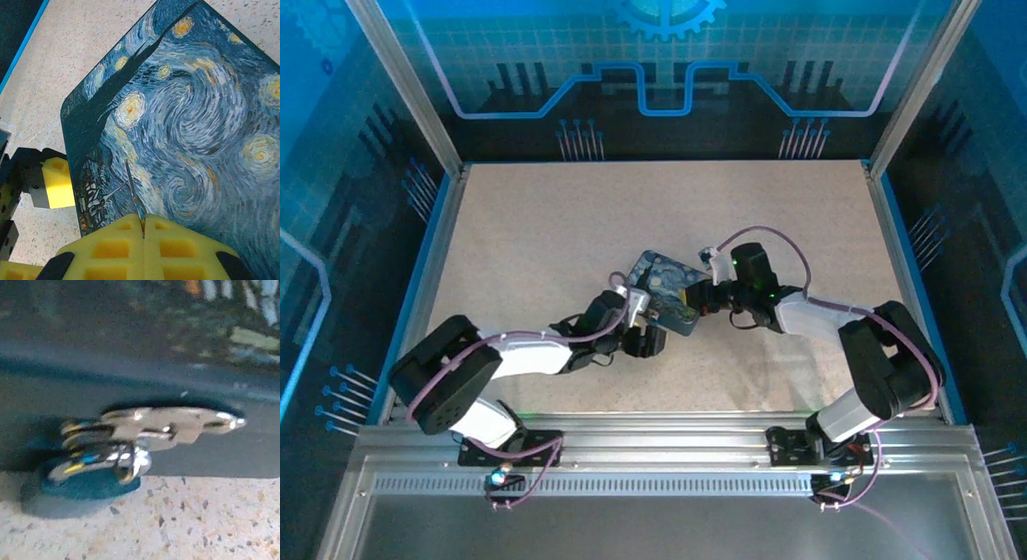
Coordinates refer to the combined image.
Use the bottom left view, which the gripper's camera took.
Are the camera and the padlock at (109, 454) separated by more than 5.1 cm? Yes
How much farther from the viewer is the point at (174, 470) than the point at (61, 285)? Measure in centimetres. 7.6 cm
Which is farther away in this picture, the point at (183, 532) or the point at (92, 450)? The point at (183, 532)
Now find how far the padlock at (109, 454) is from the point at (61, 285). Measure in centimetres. 4.1 cm
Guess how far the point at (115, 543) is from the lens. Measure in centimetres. 11.9 cm
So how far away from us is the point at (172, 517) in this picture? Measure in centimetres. 12.9 cm
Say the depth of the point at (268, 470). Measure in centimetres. 13.4 cm
